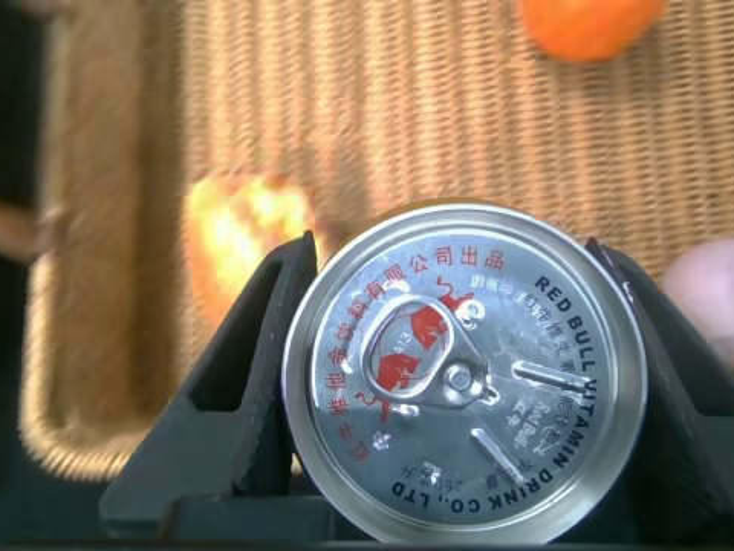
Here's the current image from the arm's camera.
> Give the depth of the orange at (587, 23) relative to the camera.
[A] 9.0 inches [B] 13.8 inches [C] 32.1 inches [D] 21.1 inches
A
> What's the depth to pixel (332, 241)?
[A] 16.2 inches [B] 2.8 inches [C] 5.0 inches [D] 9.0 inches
D
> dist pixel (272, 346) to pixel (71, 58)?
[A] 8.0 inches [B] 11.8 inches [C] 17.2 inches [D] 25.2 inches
A
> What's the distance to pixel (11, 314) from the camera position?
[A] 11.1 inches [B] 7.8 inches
A
